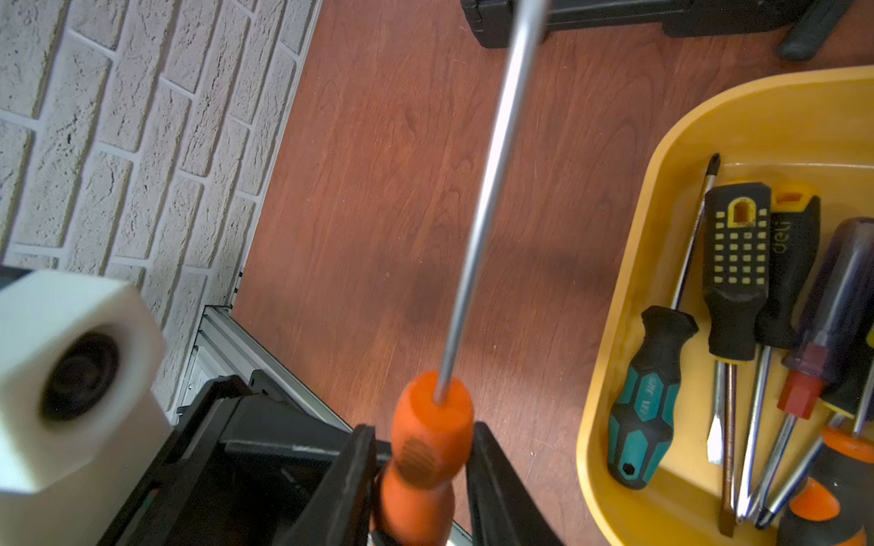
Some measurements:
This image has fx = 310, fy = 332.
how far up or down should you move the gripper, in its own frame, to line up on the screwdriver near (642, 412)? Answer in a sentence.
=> It's 6.8 cm down.
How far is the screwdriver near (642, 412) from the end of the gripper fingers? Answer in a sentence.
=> Distance is 16.4 cm.
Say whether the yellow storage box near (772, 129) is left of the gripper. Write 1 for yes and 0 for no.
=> 0
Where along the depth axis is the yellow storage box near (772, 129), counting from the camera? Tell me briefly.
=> Maybe 17.6 cm.
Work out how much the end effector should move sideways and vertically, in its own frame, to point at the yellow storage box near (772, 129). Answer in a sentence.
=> It's 20.0 cm right and 7.6 cm up.
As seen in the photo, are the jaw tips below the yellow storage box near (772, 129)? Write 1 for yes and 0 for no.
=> 1.
